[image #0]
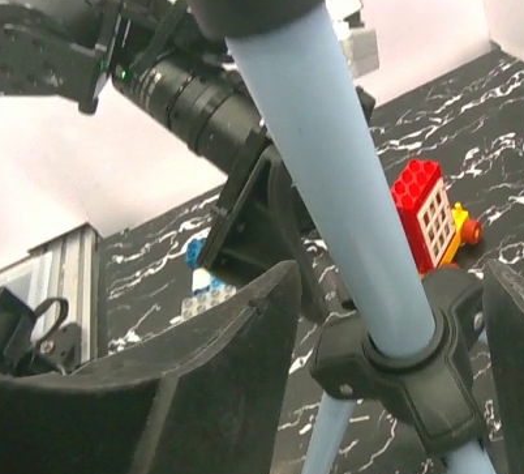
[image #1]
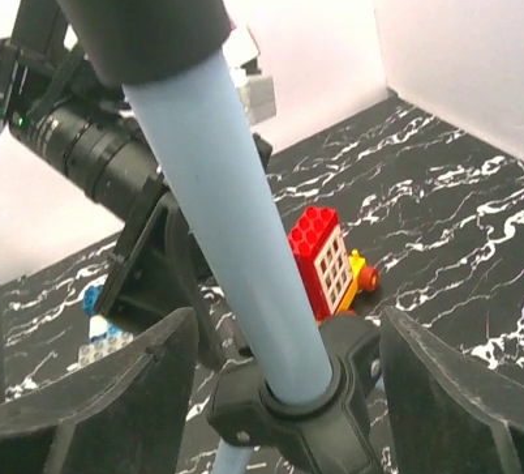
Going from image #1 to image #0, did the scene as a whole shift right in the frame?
yes

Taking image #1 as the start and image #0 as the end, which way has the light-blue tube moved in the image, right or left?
right

